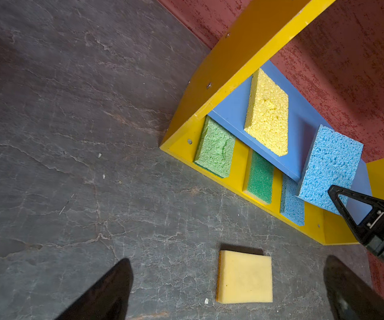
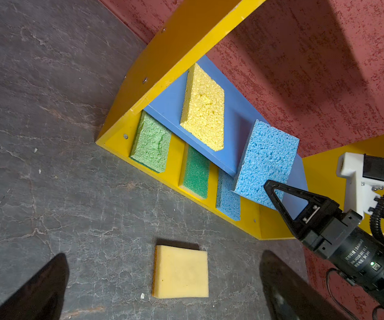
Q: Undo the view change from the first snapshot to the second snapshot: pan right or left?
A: Left.
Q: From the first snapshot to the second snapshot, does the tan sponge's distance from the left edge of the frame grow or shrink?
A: Shrink.
